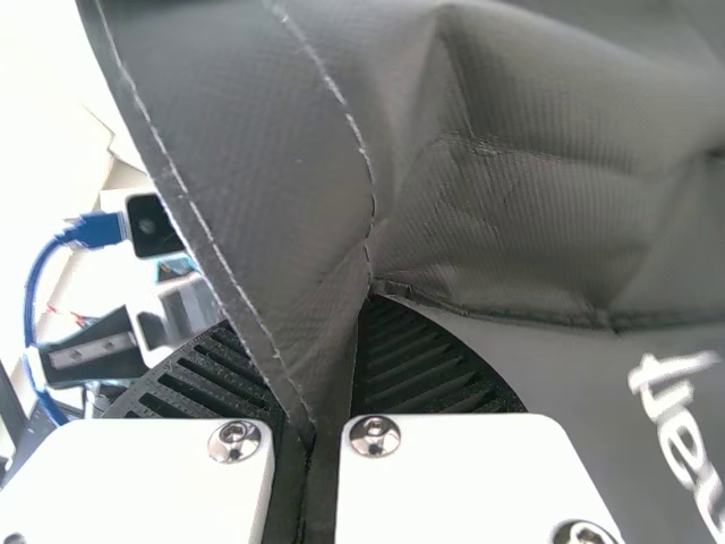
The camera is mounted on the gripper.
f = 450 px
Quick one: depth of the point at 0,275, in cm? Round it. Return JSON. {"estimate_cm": 228}
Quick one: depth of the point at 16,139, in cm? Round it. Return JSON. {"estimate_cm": 250}
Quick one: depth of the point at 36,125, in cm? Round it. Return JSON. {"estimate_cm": 262}
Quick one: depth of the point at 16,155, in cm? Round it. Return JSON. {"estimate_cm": 251}
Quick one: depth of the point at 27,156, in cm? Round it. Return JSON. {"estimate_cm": 259}
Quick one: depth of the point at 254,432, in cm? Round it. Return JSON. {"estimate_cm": 7}
